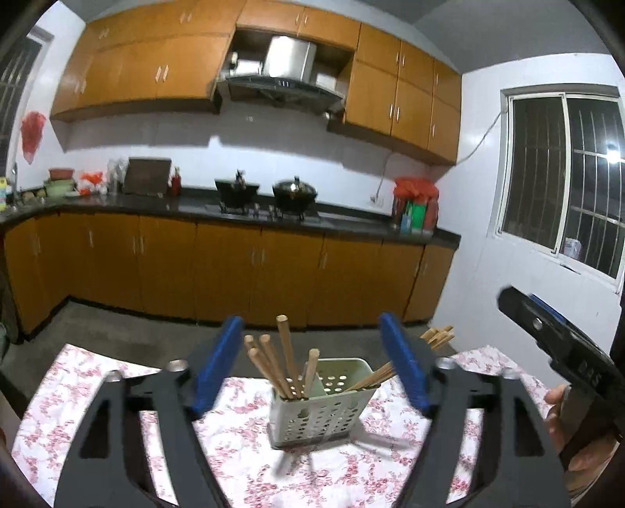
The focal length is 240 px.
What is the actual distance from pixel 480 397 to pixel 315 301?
1559 mm

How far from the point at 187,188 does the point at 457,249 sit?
2.280 m

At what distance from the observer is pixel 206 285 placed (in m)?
1.384

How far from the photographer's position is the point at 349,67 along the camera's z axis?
1427 mm

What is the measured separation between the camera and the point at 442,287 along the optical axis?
1887 mm

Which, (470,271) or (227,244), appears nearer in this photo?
(227,244)

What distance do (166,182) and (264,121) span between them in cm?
91.6

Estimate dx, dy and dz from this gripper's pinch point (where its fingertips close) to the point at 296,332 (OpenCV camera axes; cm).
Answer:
(-10.9, 52.0, 151.2)

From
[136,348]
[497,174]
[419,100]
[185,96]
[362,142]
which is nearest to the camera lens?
[136,348]

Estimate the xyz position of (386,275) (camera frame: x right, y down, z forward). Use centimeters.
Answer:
(54.0, 15.5, 168.2)

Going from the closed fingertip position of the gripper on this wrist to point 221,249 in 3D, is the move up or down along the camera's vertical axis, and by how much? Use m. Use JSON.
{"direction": "up", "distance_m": 0.060}

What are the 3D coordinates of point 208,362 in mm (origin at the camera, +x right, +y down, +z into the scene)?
(-43, 44, 86)

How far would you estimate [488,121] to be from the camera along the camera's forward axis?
1.373m

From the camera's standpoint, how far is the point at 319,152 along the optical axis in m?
1.879

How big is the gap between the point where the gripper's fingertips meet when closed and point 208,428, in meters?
0.327

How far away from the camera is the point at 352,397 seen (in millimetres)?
267

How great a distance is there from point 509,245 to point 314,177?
64.31 inches

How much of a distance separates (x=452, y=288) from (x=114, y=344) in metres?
2.527

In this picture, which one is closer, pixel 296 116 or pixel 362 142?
pixel 296 116

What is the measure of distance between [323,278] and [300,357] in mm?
530

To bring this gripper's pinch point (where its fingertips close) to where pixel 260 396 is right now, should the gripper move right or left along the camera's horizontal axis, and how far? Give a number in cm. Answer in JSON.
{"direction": "left", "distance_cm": 9.3}

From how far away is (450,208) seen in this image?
190.2 cm

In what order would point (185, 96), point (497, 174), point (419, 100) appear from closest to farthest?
point (185, 96), point (497, 174), point (419, 100)

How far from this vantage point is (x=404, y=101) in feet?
5.016

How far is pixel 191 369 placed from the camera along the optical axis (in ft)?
0.266

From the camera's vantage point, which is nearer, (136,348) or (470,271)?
(136,348)

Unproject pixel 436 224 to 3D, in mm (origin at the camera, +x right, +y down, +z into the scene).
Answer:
(1183, -278, 2063)
